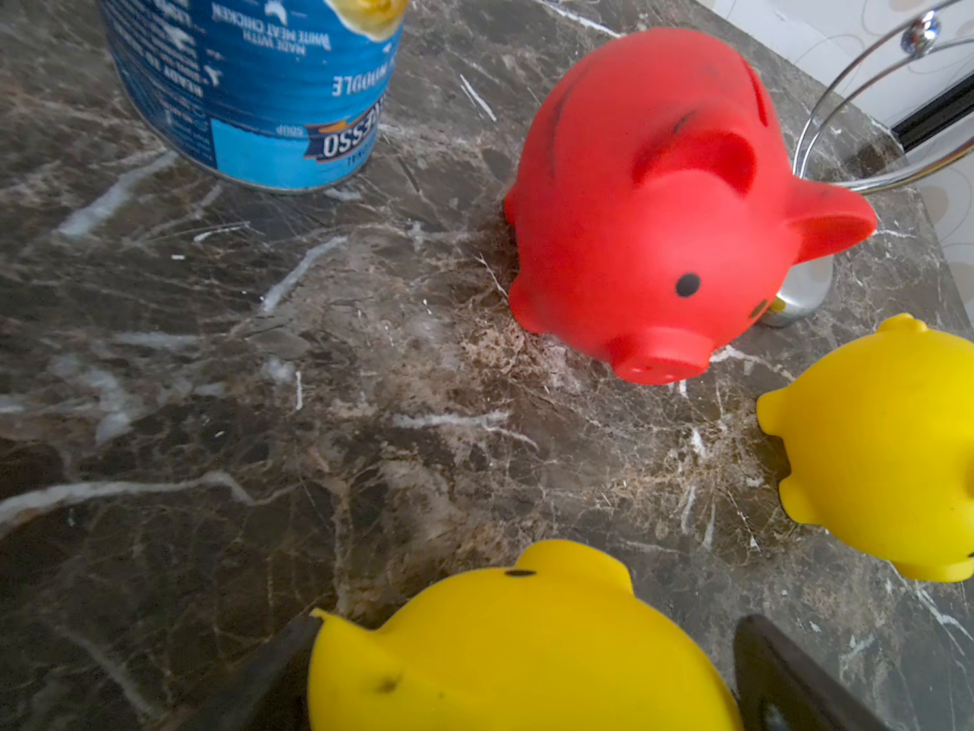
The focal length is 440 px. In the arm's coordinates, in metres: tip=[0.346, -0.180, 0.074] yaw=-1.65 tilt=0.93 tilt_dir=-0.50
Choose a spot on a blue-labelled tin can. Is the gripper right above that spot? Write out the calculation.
Blue-labelled tin can: pixel (254, 83)
Going straight down, the gripper lands at: (526, 640)
Offset right in the picture ≈ -0.076 m
Offset up in the picture ≈ 0.131 m
Picture right, in the arm's axes = (cos(yaw), sin(yaw)) = (cos(-1.65), sin(-1.65)) = (-0.079, -0.997)
Picture up, in the arm's axes = (-sin(yaw), cos(yaw)) = (0.997, -0.079)
Move = offset right · picture right + offset up · picture up = -0.076 · (-0.079, -0.997) + 0.131 · (0.997, -0.079) = (0.137, 0.065) m
Target = tip + move = (0.346, -0.180) + (0.137, 0.065) = (0.483, -0.115) m
Length of the move = √(0.137² + 0.065²) = 0.152 m
Lined up (within 0.02 m)? 0.152 ≥ 0.02, so no
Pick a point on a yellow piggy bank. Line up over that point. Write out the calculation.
Yellow piggy bank: pixel (931, 476)
Going straight down, the gripper lands at: (526, 640)
Offset right in the picture ≈ 0.197 m
Offset up in the picture ≈ 0.048 m
Picture right, in the arm's axes = (cos(yaw), sin(yaw)) = (cos(-1.65), sin(-1.65)) = (-0.079, -0.997)
Picture up, in the arm's axes = (-sin(yaw), cos(yaw)) = (0.997, -0.079)
Move = offset right · picture right + offset up · picture up = 0.197 · (-0.079, -0.997) + 0.048 · (0.997, -0.079) = (0.032, -0.200) m
Target = tip + move = (0.346, -0.180) + (0.032, -0.200) = (0.378, -0.380) m
Length of the move = √(0.032² + (-0.200)²) = 0.203 m
Lined up before the move (within 0.02 m)? 0.203 ≥ 0.02, so no
